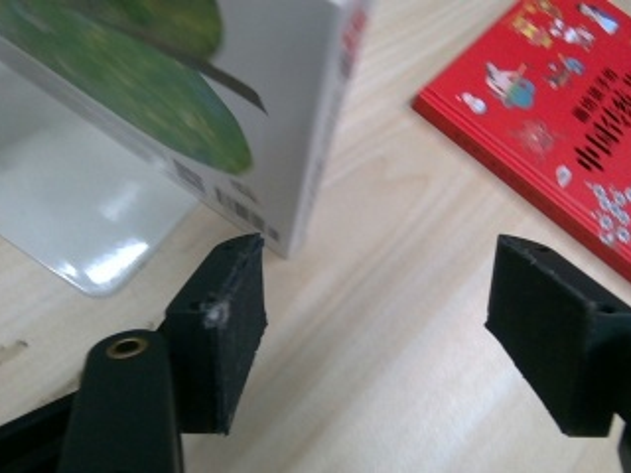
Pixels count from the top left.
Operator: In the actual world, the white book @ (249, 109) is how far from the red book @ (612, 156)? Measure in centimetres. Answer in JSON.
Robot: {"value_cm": 21.0}
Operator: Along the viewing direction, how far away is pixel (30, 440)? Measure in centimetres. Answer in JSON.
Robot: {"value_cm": 6.3}
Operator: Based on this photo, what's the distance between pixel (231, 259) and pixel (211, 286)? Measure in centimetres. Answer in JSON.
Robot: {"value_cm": 1.2}
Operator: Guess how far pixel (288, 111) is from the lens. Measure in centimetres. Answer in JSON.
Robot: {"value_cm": 10.2}
